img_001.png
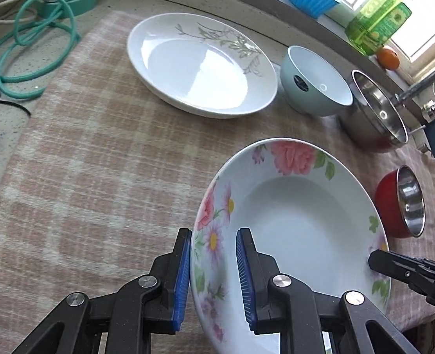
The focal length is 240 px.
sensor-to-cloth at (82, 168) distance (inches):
6.5
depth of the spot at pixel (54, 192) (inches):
5.9
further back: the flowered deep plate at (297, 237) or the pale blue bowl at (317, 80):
pale blue bowl
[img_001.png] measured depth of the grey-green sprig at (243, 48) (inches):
10.8
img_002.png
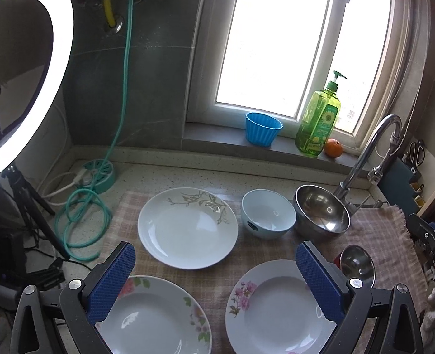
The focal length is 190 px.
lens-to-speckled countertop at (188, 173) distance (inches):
19.2
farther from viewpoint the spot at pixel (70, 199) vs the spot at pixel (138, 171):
spot at pixel (138, 171)
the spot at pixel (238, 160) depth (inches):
19.7
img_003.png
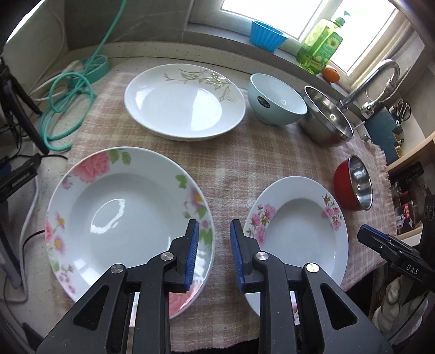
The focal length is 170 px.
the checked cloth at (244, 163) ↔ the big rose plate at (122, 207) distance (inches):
6.0
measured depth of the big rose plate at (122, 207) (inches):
5.9
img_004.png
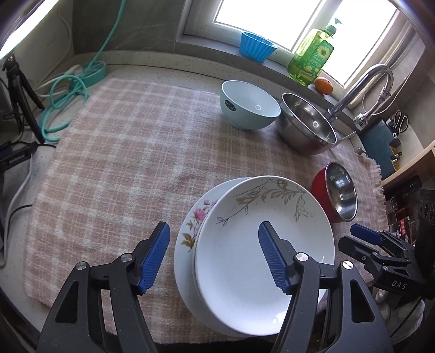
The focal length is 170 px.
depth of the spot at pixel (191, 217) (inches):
6.2
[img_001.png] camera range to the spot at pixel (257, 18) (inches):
14.7
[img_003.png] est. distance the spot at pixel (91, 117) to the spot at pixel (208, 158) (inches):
6.8
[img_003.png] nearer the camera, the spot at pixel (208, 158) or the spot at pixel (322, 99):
spot at pixel (208, 158)
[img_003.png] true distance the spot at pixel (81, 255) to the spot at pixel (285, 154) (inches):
11.5
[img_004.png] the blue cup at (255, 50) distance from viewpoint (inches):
12.6
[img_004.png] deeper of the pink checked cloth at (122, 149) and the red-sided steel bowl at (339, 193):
red-sided steel bowl
